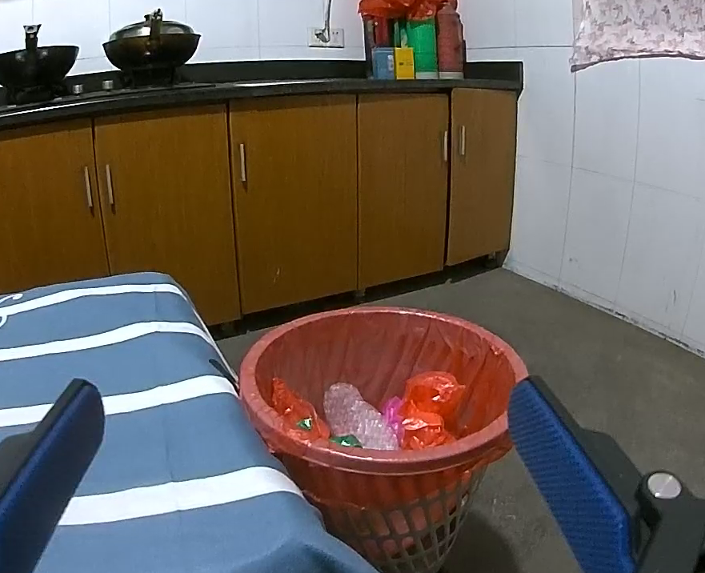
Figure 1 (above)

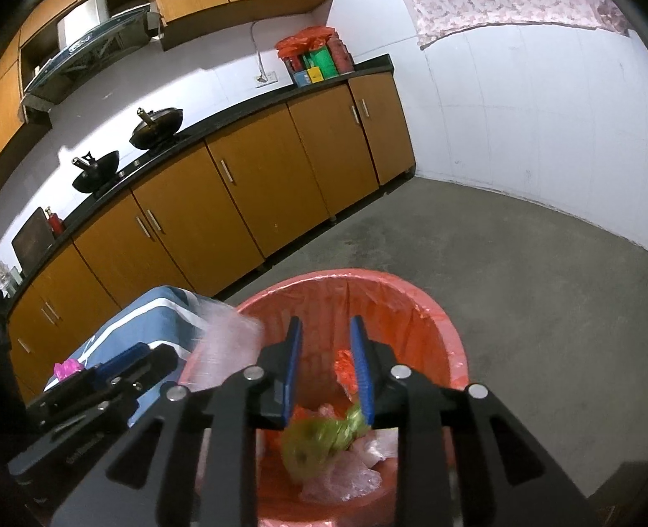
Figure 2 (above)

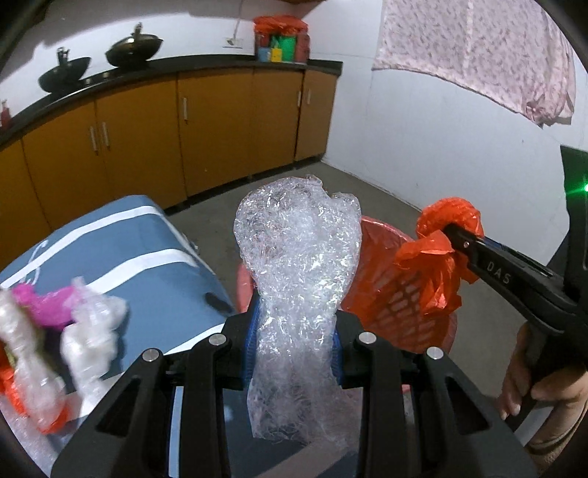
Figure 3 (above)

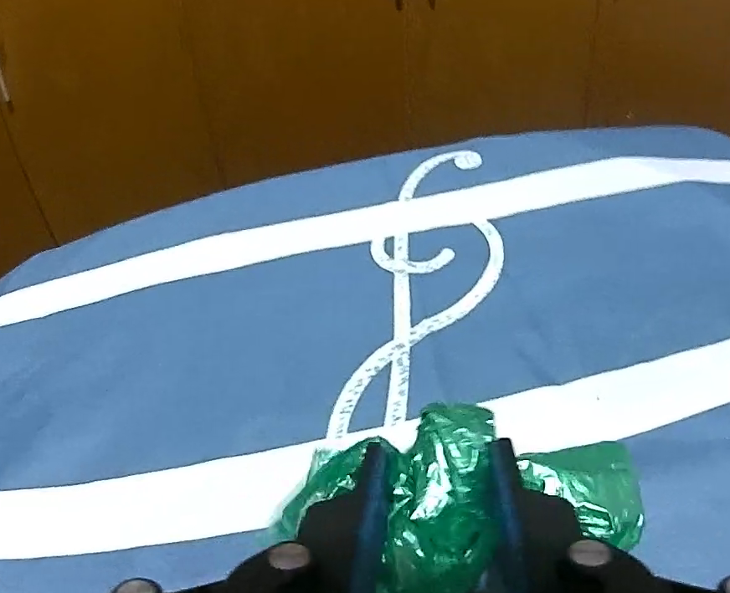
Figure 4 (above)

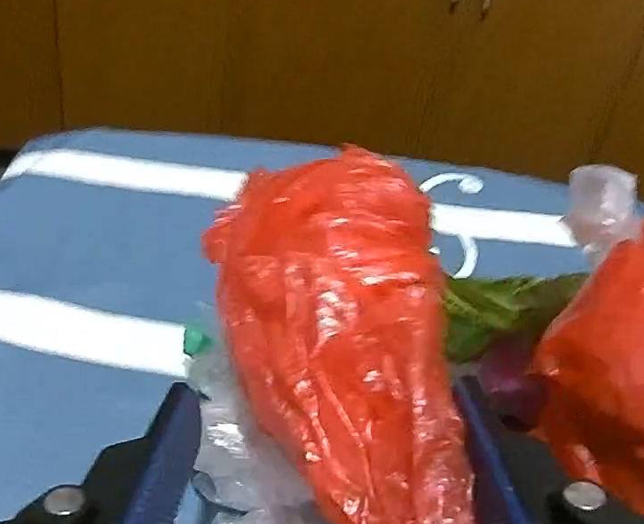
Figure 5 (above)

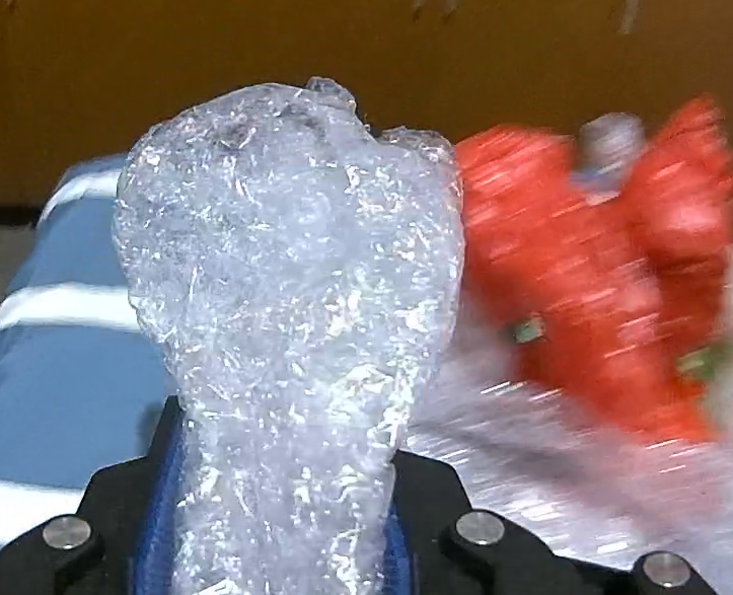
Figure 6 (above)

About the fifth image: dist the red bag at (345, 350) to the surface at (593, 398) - 5.6 cm
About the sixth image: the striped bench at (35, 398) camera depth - 25.7 cm
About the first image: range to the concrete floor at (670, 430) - 100.9 cm
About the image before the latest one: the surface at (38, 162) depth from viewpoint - 33.4 cm
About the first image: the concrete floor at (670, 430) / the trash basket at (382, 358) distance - 91.0 cm
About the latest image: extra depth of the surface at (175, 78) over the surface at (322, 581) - 91.8 cm
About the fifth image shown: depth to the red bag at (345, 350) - 11.8 cm
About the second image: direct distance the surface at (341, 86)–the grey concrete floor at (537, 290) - 127.4 cm
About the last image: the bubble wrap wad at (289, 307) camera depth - 11.1 cm
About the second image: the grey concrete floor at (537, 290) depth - 64.0 cm
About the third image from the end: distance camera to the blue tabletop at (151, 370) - 20.0 cm
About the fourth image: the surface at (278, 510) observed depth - 14.9 cm
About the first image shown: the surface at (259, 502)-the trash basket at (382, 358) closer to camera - The surface at (259, 502)
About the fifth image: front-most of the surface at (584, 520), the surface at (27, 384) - The surface at (584, 520)
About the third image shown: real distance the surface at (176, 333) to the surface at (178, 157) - 101.3 cm
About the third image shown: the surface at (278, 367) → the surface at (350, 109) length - 170.3 cm
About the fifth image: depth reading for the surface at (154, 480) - 8.3 cm
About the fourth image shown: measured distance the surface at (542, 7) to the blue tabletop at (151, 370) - 94.0 cm
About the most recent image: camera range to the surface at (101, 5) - 89.3 cm
